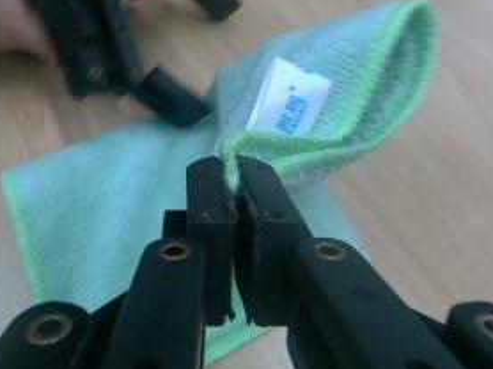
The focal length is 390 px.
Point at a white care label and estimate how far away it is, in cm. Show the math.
Position in the image: (293, 93)
Opposite edges: (261, 92), (317, 113)
Apparent size = √((317 - 261)² + (113 - 92)²) = 60 px
Actual size ≈ 2.2 cm
Distance from the camera = focal length · actual size / apparent size = 390 · 2.2 / 60 = 14.3 cm
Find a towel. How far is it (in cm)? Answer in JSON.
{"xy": [89, 196], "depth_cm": 19.5}
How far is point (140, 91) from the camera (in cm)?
19.5
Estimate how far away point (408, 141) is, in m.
0.21
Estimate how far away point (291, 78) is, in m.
0.14
